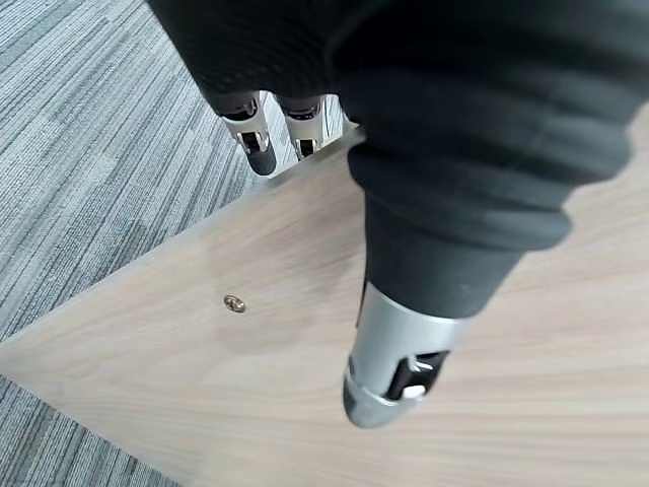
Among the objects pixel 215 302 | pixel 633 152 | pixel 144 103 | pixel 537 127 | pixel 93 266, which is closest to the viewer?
pixel 537 127

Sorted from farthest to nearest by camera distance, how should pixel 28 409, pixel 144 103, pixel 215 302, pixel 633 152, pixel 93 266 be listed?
pixel 144 103 → pixel 93 266 → pixel 28 409 → pixel 215 302 → pixel 633 152

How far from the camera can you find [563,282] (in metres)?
0.094

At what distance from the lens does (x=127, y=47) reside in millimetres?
805

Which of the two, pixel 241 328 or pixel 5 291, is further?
pixel 5 291

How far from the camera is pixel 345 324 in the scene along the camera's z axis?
139mm

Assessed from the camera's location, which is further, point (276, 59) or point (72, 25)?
point (72, 25)

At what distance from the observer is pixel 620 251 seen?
0.084 meters

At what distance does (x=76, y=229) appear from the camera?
2.005 ft

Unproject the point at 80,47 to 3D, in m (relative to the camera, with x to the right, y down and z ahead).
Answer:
(-0.575, -0.488, 0.720)

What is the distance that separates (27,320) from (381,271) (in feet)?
2.286

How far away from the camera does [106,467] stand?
0.562 meters

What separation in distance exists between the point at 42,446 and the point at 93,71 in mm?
774

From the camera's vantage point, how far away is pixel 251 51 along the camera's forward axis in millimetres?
70

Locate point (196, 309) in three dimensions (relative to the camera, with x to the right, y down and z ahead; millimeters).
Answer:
(-78, 28, 182)

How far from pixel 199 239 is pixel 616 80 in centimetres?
13.6

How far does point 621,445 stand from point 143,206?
835 millimetres

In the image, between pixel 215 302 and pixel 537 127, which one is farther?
pixel 215 302

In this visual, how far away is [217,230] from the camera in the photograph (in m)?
0.129

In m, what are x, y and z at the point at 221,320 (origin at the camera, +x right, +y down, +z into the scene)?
(-0.063, 0.034, 0.180)

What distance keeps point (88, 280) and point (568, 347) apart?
734 mm

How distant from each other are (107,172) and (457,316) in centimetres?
83.4

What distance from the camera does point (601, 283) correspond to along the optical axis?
90 mm
